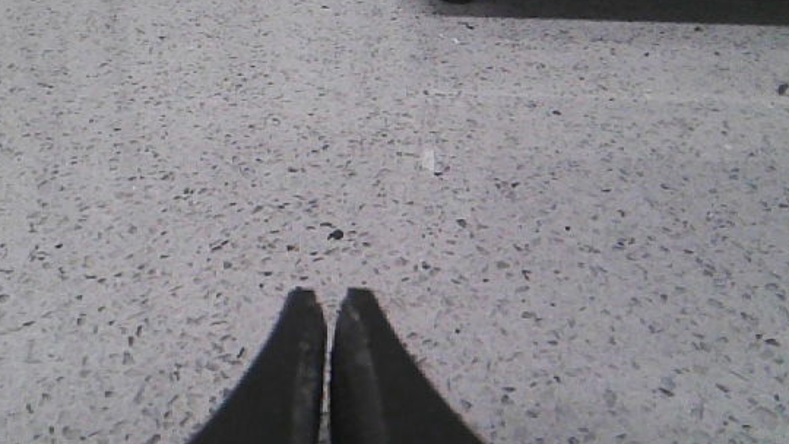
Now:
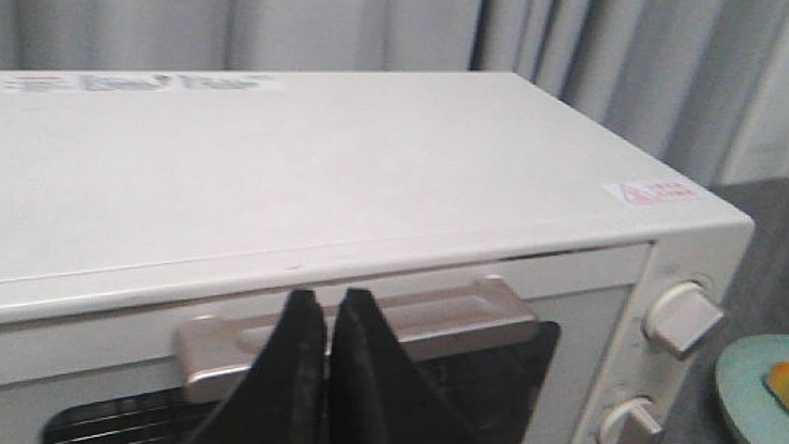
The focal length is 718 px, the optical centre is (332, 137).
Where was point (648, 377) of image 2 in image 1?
out of view
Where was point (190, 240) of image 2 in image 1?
out of view
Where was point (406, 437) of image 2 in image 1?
on the gripper
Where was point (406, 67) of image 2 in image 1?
out of view
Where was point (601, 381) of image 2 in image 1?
out of view
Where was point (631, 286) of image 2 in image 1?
out of view
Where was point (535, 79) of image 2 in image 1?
out of view
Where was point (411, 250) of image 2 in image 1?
out of view
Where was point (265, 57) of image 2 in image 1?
out of view
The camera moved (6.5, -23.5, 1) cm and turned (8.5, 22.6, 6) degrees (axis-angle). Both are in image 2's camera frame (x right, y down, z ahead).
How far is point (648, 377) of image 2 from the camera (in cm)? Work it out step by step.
In image 1: out of view, so can't triangulate
Depth ≈ 36.8 cm
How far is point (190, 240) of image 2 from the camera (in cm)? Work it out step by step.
In image 1: out of view, so can't triangulate
Depth ≈ 26.2 cm
